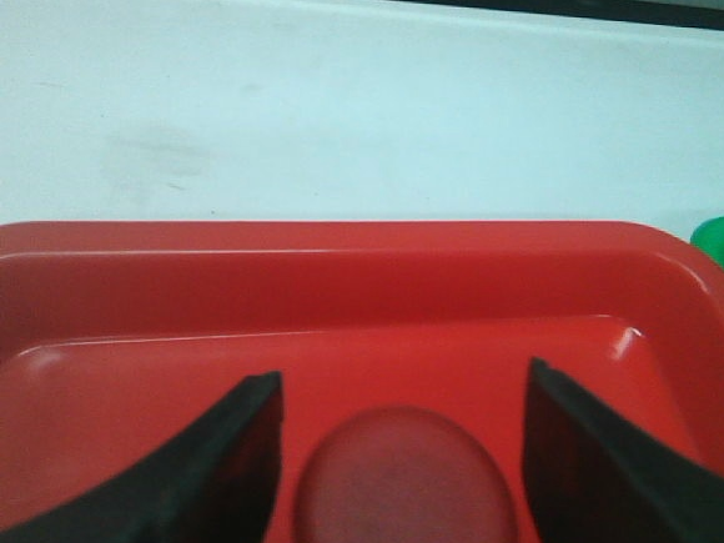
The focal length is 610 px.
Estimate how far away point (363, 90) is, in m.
0.297
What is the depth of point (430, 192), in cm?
26.3
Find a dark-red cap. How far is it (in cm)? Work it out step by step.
Location: (407, 516)
Endpoints: (296, 501), (512, 501)
Span in the image = 512 − 296 = 216 px
Real span ≈ 4.0 cm
Depth = focal length × real span ÷ span in the image = 610 × 4.0 ÷ 216 = 11.3 cm
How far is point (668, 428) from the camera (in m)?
0.211
